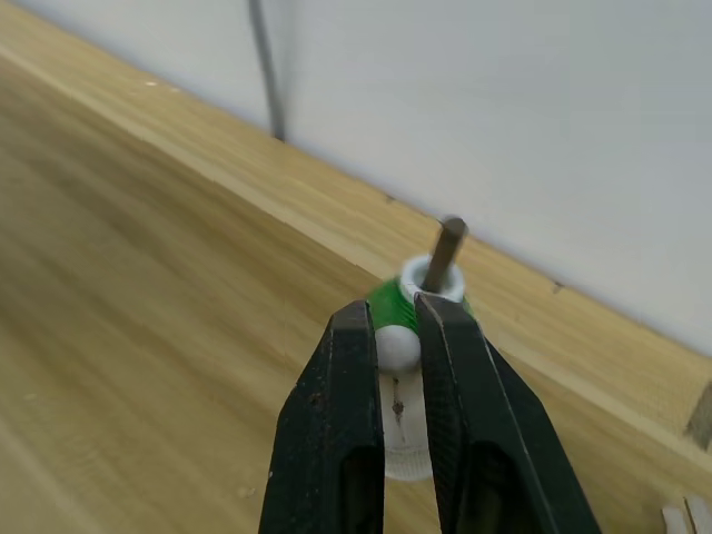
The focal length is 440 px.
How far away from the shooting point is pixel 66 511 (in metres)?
0.13

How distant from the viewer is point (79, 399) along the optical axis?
0.15 meters

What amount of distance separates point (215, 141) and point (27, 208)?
10.2 centimetres

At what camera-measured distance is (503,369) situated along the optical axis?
7.0cm

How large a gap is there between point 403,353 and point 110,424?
11.3cm

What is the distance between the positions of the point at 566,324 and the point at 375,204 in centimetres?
10.9

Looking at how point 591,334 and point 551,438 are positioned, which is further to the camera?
point 591,334

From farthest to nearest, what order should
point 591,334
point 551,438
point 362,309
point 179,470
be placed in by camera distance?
point 591,334 > point 179,470 > point 362,309 > point 551,438

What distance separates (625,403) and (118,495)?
182 mm

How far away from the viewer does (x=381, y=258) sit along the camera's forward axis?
207 millimetres

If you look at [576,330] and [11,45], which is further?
[11,45]

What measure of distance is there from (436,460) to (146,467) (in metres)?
0.11

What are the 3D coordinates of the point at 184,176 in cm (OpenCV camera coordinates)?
(-9.4, -5.1, 23.4)

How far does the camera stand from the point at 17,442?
0.14 meters

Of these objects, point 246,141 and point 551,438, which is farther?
point 246,141

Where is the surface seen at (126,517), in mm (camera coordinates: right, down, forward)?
(-69, 73, 128)

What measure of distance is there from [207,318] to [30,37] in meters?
0.33

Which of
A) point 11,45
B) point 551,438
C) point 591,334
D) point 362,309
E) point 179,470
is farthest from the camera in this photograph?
point 11,45

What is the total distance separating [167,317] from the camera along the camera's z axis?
0.570 feet

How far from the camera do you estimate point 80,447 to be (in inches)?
5.45

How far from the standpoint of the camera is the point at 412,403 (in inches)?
3.59

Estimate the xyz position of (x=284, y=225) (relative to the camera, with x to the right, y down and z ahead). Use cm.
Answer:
(-3.7, -2.2, 21.5)

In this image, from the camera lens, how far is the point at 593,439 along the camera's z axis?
0.16 metres
